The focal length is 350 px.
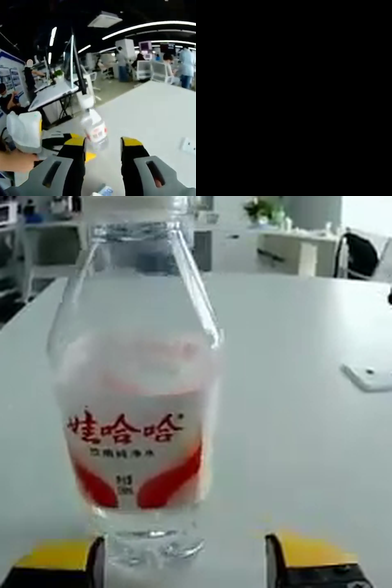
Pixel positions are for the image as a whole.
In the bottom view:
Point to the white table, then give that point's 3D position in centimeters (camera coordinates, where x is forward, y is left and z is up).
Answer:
(305,464), at (23.5, -7.9, -5.1)

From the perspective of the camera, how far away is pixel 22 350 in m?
0.40

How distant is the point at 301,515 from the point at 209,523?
56 millimetres

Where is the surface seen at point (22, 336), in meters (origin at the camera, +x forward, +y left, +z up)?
(0.441, 0.244, 0.079)

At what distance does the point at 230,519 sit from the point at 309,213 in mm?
5446

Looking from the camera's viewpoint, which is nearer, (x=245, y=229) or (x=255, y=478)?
(x=255, y=478)

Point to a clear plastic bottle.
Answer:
[135,365]

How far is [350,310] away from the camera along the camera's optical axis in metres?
0.60

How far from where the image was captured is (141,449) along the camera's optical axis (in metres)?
0.10

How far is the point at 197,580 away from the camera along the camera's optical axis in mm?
155

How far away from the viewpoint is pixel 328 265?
10.903 feet

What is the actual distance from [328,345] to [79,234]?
71.82 inches

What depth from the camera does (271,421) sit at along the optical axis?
28.0 cm

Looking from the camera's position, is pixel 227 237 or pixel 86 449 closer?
pixel 86 449

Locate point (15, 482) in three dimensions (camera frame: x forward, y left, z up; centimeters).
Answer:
(20.4, 12.0, -6.1)

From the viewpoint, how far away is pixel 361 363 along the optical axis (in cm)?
38.8

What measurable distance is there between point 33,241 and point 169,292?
2214 mm

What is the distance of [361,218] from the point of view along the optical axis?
3453mm

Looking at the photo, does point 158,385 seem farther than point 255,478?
No
